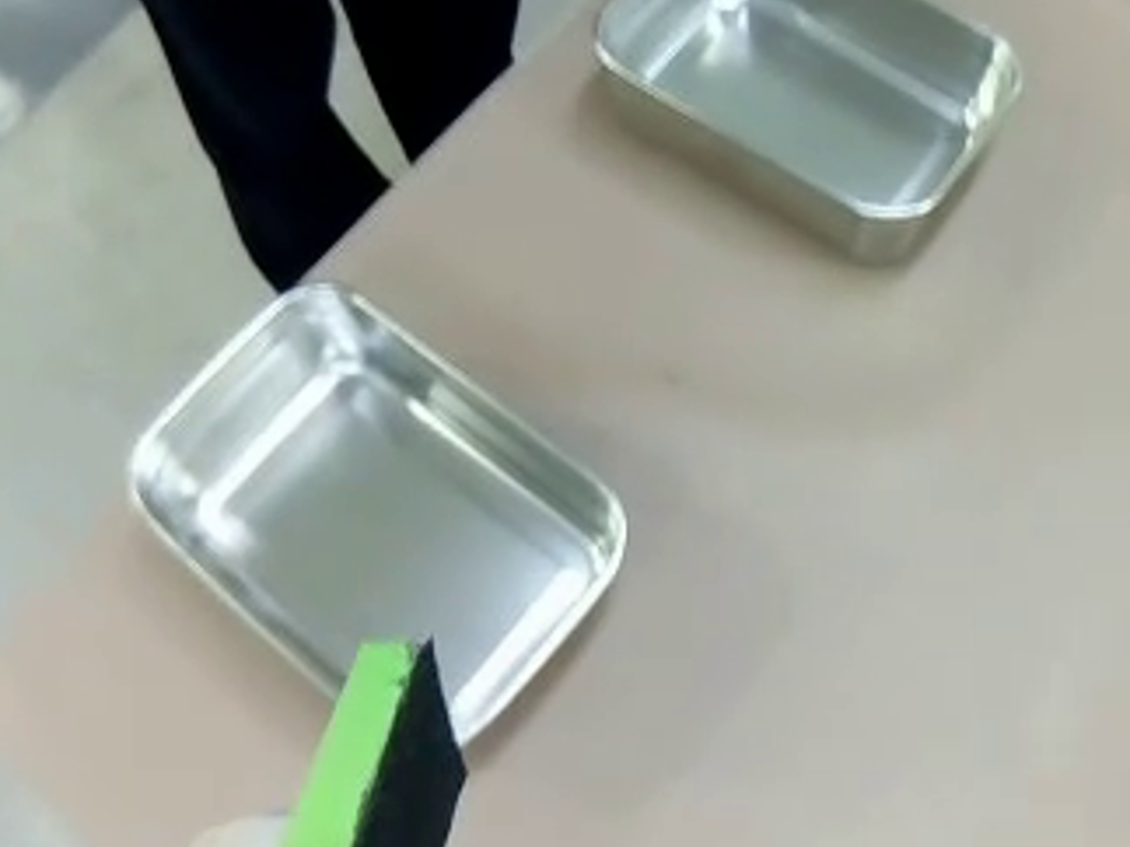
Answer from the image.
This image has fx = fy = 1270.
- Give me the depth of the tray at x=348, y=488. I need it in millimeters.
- approx. 519 millimeters
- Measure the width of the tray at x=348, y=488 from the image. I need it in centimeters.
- approx. 18.0 centimeters
